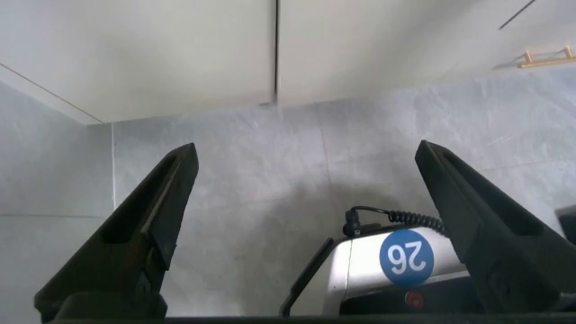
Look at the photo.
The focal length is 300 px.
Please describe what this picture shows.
Two black gripper fingers are open above a grey tiled floor in front of pale cabinet-like panels, with a white and black device bearing a blue numbered sticker visible at the lower right.
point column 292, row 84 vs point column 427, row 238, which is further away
Point column 292, row 84 is the more distant one.
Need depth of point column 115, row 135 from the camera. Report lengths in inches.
Depth: 29.4 in.
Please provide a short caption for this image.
Open gripper above a grey tiled floor
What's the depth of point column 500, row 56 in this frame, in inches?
Maybe 26.6 in.
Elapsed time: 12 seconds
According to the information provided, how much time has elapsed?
12 seconds
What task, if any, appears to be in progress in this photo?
No clear task; the gripper is empty
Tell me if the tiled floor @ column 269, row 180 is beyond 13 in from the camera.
yes
